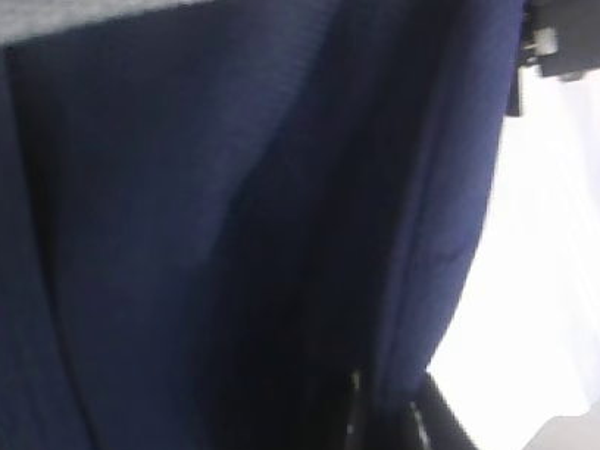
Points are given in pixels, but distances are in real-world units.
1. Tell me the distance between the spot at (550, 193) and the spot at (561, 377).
It comes to 13.2 centimeters.
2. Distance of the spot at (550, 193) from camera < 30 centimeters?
nope
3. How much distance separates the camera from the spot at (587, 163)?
Close to 54.8 centimeters.
